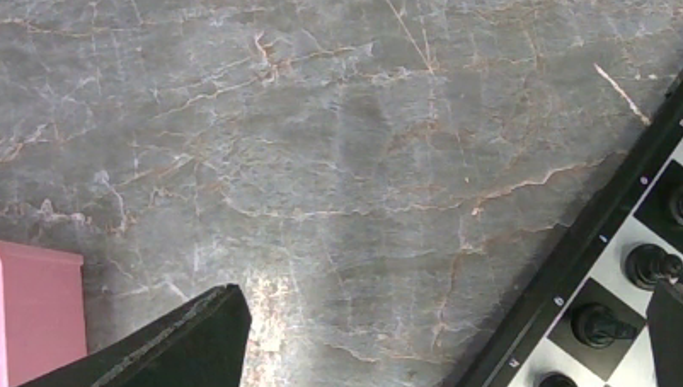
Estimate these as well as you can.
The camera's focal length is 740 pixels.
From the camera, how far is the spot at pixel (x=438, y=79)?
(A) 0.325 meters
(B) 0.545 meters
(A) 0.325 meters
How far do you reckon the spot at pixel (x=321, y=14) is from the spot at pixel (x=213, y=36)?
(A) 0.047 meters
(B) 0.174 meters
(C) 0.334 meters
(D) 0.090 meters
(A) 0.047 meters
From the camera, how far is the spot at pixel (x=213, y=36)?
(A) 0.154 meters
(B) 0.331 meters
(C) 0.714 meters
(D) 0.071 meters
(B) 0.331 meters
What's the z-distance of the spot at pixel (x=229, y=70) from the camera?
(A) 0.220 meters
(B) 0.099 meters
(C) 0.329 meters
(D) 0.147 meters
(C) 0.329 meters
